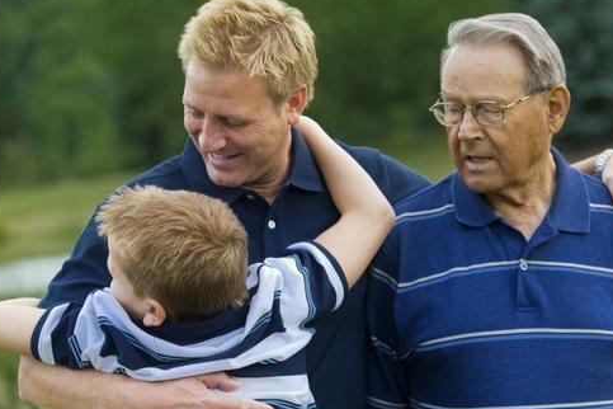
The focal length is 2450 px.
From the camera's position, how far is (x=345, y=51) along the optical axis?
64.2m

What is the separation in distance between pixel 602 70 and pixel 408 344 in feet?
140

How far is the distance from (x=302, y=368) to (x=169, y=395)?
34 centimetres

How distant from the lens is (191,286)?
4964 mm

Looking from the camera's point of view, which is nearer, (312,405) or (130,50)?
(312,405)

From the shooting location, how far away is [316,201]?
5.94 metres

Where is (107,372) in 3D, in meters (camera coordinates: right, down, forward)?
(-0.43, 0.36, 5.29)

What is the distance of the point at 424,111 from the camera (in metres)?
64.5

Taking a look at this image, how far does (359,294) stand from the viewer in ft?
19.1

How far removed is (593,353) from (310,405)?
2.17 feet

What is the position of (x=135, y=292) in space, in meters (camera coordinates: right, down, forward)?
(-0.35, 0.18, 5.06)

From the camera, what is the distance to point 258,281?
17.2 feet

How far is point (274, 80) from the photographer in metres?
5.58

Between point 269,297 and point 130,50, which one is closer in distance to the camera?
point 269,297

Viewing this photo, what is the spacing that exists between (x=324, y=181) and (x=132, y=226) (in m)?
1.06

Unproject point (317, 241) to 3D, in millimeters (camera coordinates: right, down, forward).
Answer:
(26, 86, 5617)

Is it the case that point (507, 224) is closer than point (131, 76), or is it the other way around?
point (507, 224)

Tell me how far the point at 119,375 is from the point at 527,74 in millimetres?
1170

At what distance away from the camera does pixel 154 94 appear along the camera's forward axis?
72.9 m

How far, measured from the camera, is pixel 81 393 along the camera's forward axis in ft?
17.4

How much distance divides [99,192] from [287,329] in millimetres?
59749
